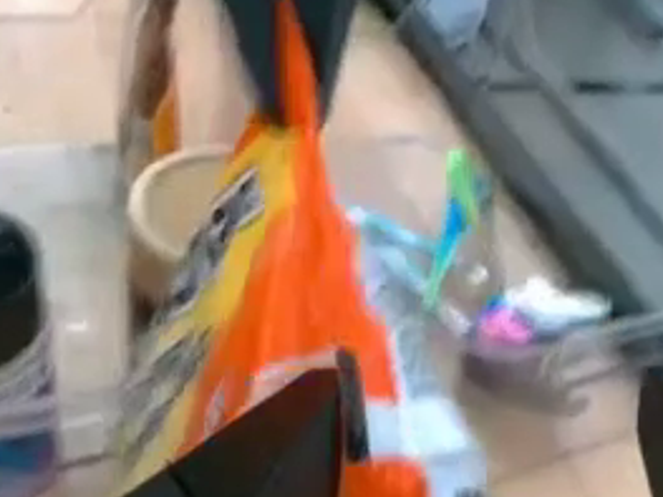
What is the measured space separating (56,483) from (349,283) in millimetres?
195

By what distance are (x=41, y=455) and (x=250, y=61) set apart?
0.174 metres

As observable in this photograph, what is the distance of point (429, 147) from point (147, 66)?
7.92 inches

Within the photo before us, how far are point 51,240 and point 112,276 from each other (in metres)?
0.035

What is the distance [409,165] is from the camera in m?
0.484

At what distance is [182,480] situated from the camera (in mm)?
73

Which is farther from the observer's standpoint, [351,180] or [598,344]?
[351,180]

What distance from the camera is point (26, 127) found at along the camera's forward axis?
44.9 cm

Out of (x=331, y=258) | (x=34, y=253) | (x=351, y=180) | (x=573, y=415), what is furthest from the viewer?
(x=351, y=180)

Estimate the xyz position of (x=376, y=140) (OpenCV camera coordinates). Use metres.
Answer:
(0.029, -0.066, 0.498)

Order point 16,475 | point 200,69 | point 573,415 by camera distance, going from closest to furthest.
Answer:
point 16,475 → point 573,415 → point 200,69

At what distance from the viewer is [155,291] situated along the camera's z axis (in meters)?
0.244

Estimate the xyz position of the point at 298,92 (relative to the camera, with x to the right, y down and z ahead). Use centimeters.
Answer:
(-0.5, -2.5, 13.0)

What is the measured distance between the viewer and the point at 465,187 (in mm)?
425

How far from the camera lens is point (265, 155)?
0.135m

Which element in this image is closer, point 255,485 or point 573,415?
point 255,485

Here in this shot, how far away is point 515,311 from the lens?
1.265 ft

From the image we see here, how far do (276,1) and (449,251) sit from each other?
28.4 centimetres

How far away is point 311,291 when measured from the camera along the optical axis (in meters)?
0.125

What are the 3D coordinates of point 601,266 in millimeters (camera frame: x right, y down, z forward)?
(142, 9, 417)

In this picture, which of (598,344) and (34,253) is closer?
(34,253)

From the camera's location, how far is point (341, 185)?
18.05 inches

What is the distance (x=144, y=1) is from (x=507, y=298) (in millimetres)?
213
